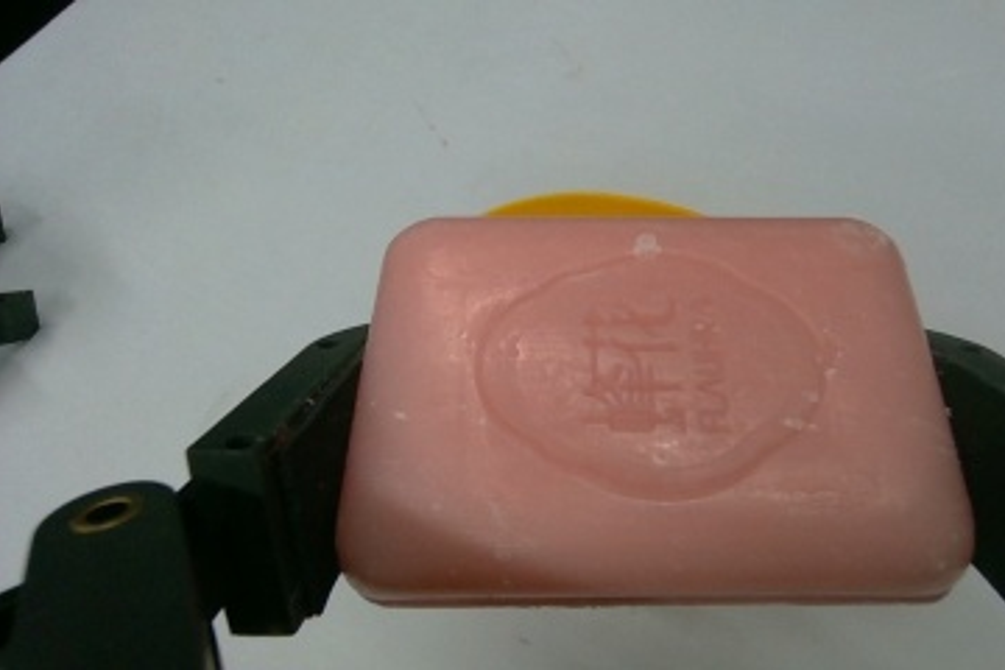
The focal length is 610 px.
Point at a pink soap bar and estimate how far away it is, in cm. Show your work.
Pixel: (651, 431)
Edge pixels: (355, 411), (944, 411)
Size in the image = 944 - 355 = 589 px
Actual size ≈ 7.5 cm
Depth = focal length × actual size / size in the image = 610 × 7.5 / 589 = 7.8 cm
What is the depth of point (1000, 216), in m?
0.218
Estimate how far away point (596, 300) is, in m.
0.082
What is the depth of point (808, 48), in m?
0.272
